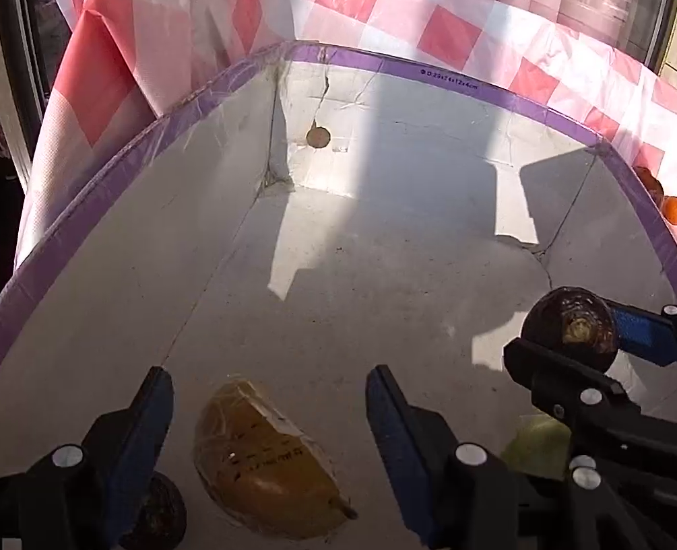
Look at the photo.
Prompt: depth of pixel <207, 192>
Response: 22.0 cm

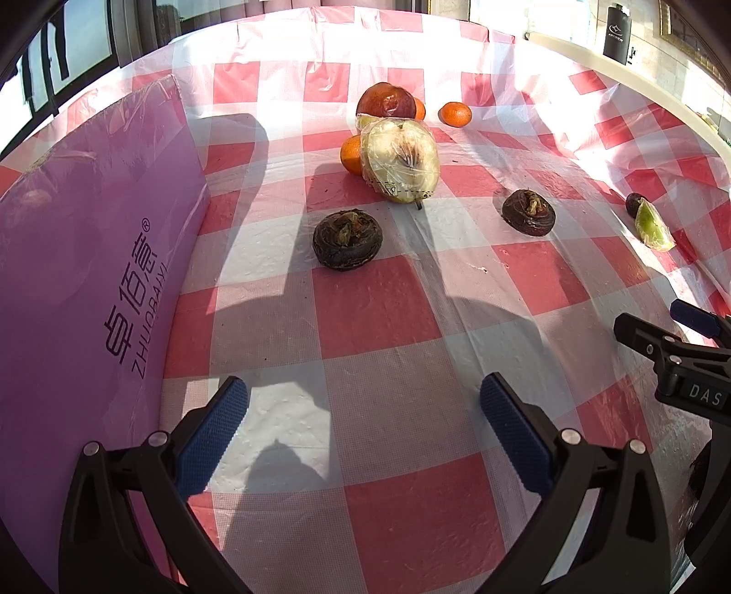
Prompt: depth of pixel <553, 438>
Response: 6.1 cm

